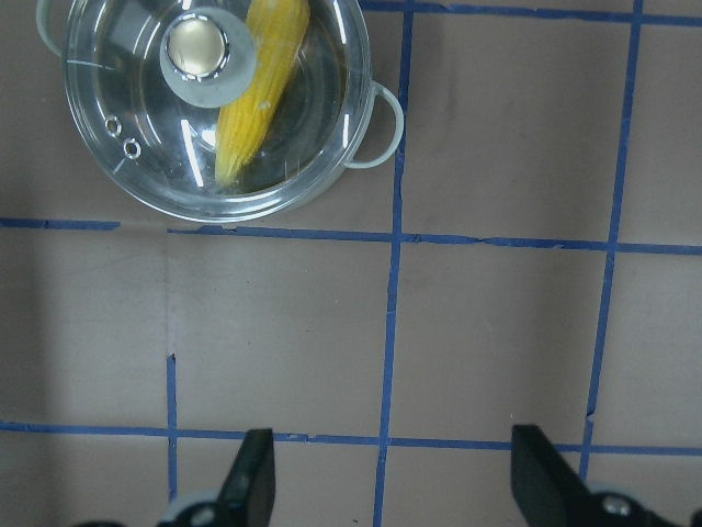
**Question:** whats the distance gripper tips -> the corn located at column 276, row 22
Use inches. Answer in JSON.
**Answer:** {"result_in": 15.2}

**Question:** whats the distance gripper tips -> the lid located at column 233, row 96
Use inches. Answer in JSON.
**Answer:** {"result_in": 11.4}

